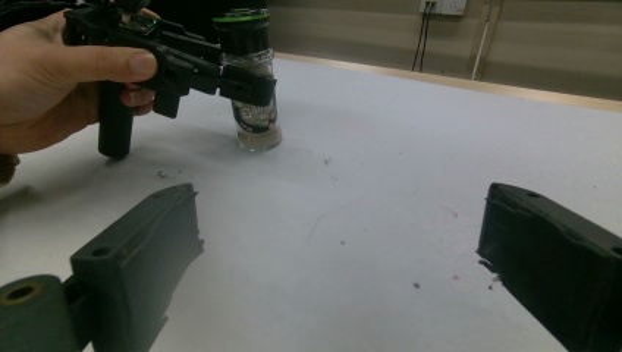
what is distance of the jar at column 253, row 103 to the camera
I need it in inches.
Roughly 9.4 inches.
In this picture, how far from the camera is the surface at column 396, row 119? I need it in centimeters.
Somewhere near 32.0 centimeters.
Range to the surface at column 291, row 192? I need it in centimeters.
Roughly 22.8 centimeters.
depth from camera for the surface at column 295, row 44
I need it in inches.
It's roughly 63.4 inches from the lens.
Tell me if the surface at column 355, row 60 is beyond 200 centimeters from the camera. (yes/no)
No.
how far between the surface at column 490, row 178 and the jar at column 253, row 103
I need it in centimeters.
18.5 centimeters or so.
